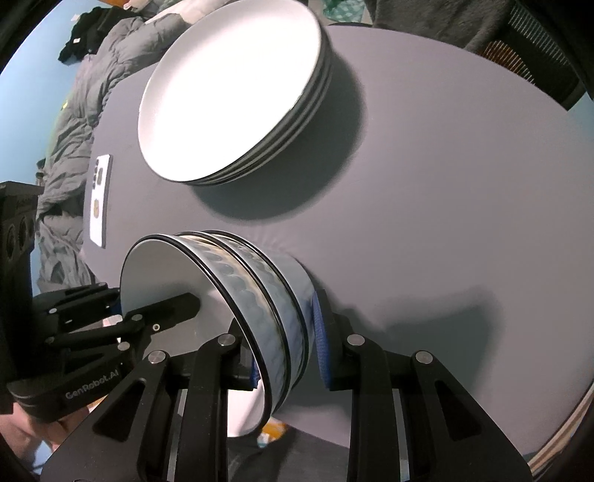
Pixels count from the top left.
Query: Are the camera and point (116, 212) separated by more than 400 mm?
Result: No
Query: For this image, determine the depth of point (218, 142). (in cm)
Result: 16.0 cm from the camera.
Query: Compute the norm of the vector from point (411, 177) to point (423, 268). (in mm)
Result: About 60 mm.
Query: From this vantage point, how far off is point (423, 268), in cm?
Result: Roughly 12.9 cm.
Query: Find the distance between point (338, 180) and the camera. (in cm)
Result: 14.7 cm.
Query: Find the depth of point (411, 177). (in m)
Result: It's 0.128 m away.
